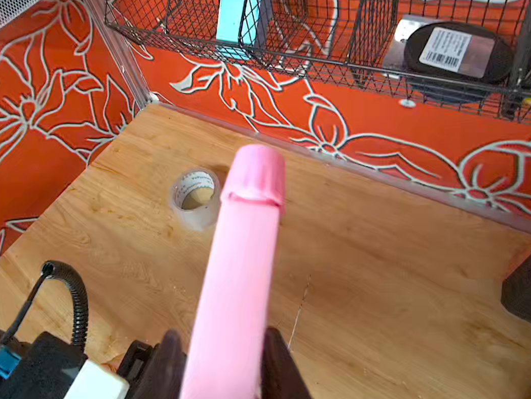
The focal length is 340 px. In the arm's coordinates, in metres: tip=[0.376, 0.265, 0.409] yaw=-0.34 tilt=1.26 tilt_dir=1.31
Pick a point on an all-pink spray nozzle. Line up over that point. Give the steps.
All-pink spray nozzle: at (247, 251)
Spot straight below the gripper: (225, 347)
Error right in the image ≈ 0.011 m
Error up in the image ≈ 0.011 m
Image right, in the arm's axes = (cos(yaw), sin(yaw)) = (cos(-0.34), sin(-0.34)) = (0.943, -0.333)
Image up, in the arm's axes = (-sin(yaw), cos(yaw)) = (0.333, 0.943)
Move = error right · image right + error up · image up = 0.011 · (0.943, -0.333) + 0.011 · (0.333, 0.943) = (0.014, 0.007) m
Goal = tip + move = (0.376, 0.265) + (0.014, 0.007) = (0.390, 0.272) m
Length of the move = √(0.014² + 0.007²) = 0.016 m
Lined up before moving (within 0.02 m)? 0.016 < 0.02, so yes
